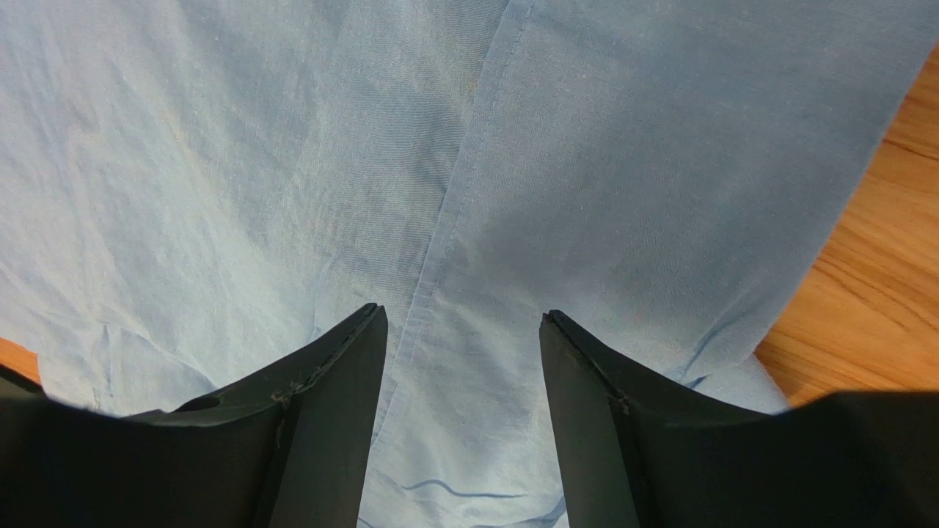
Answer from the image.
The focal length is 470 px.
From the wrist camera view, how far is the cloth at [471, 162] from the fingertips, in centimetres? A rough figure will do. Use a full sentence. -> The cloth at [471, 162] is located 5 cm from the end effector's fingertips.
